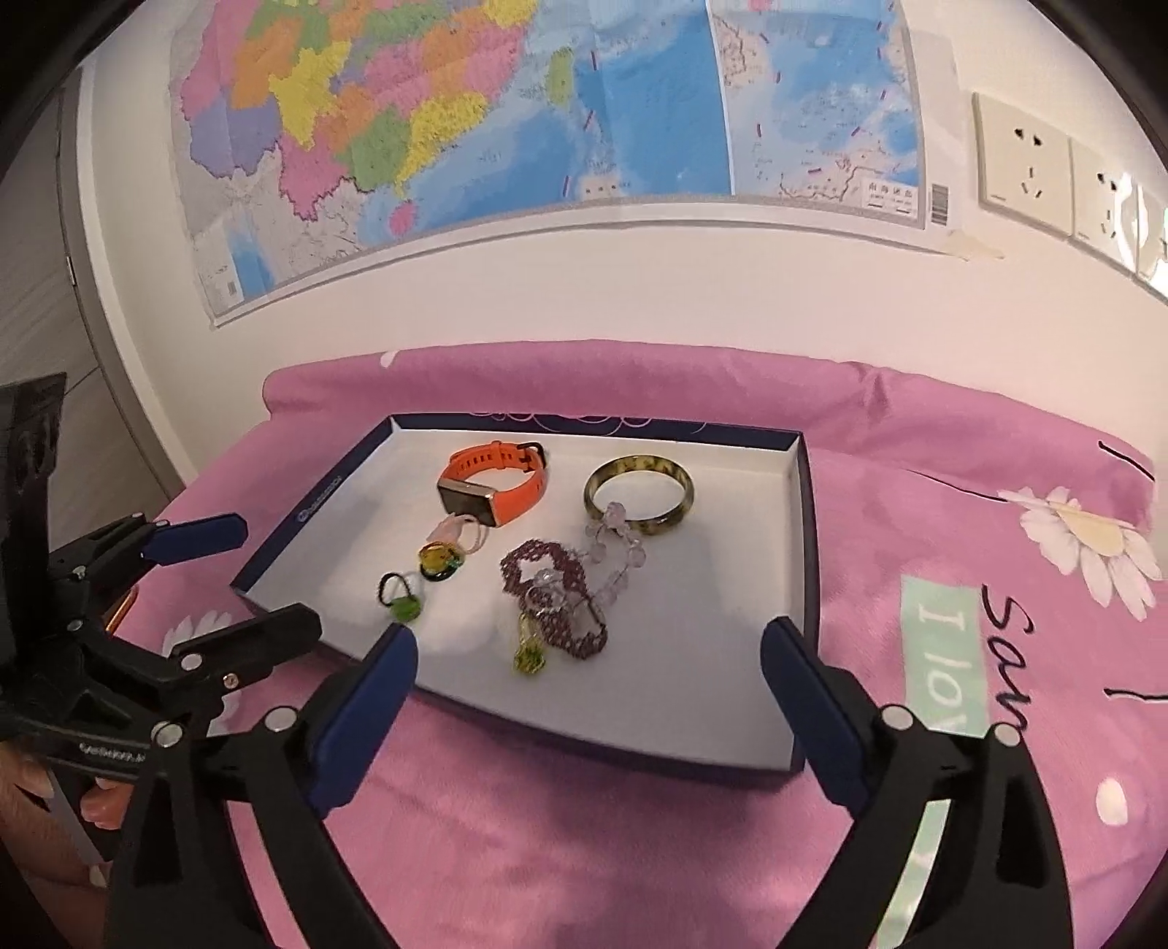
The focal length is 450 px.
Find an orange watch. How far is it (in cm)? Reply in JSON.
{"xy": [493, 505], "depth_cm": 24.1}
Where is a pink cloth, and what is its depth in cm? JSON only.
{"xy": [476, 838], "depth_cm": 12.9}
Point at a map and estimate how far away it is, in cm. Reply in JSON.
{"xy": [306, 172], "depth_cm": 29.9}
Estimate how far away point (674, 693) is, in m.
0.166
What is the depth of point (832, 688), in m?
0.075
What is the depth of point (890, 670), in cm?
15.1
